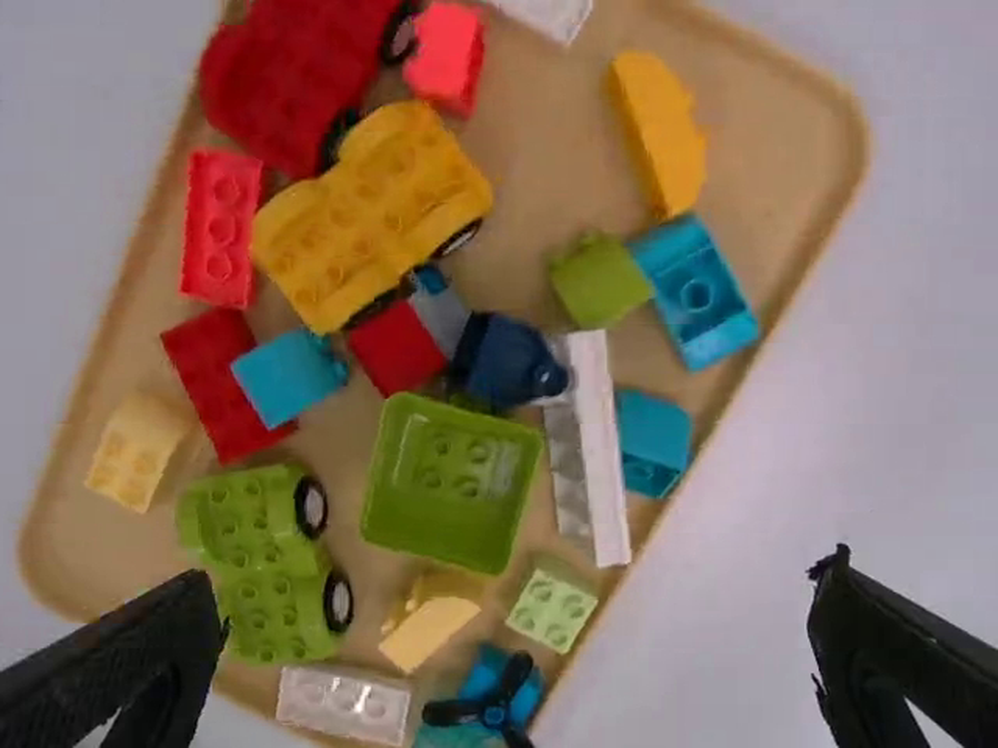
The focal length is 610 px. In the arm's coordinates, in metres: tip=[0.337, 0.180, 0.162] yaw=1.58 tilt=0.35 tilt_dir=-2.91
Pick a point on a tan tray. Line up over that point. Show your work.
Tan tray: at (788, 133)
Where the gripper would land: (545, 418)
Offset right in the image ≈ 0.101 m
Offset up in the image ≈ 0.119 m
Image right, in the arm's axes = (cos(yaw), sin(yaw)) = (cos(1.58), sin(1.58)) = (-0.009, 1.000)
Image up, in the arm's axes = (-sin(yaw), cos(yaw)) = (-1.000, -0.009)
Move = offset right × image right + offset up × image up = 0.101 × (-0.009, 1.000) + 0.119 × (-1.000, -0.009) = (-0.120, 0.100) m
Target = tip + move = (0.337, 0.180) + (-0.120, 0.100) = (0.217, 0.280) m
Length of the move = √((-0.120)² + 0.100²) = 0.156 m
Lined up to begin with (within 0.02 m)? 0.156 ≥ 0.02, so no
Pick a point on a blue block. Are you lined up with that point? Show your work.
Blue block: at (705, 312)
Where the gripper would land: (545, 418)
Offset right in the image ≈ 0.064 m
Offset up in the image ≈ 0.044 m
Image right, in the arm's axes = (cos(yaw), sin(yaw)) = (cos(1.58), sin(1.58)) = (-0.009, 1.000)
Image up, in the arm's axes = (-sin(yaw), cos(yaw)) = (-1.000, -0.009)
Move = offset right × image right + offset up × image up = 0.064 × (-0.009, 1.000) + 0.044 × (-1.000, -0.009) = (-0.045, 0.064) m
Target = tip + move = (0.337, 0.180) + (-0.045, 0.064) = (0.292, 0.244) m
Length of the move = √((-0.045)² + 0.064²) = 0.078 m
Lined up (within 0.02 m)? 0.078 ≥ 0.02, so no
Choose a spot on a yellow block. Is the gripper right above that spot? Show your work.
Yellow block: at (144, 432)
Where the gripper would land: (545, 418)
Offset right in the image ≈ -0.182 m
Offset up in the image ≈ -0.008 m
Image right, in the arm's axes = (cos(yaw), sin(yaw)) = (cos(1.58), sin(1.58)) = (-0.009, 1.000)
Image up, in the arm's axes = (-sin(yaw), cos(yaw)) = (-1.000, -0.009)
Move = offset right × image right + offset up × image up = -0.182 × (-0.009, 1.000) + (-0.008) × (-1.000, -0.009) = (0.010, -0.182) m
Target = tip + move = (0.337, 0.180) + (0.010, -0.182) = (0.347, -0.002) m
Length of the move = √(0.010² + (-0.182)²) = 0.182 m
Lined up (within 0.02 m)? 0.182 ≥ 0.02, so no
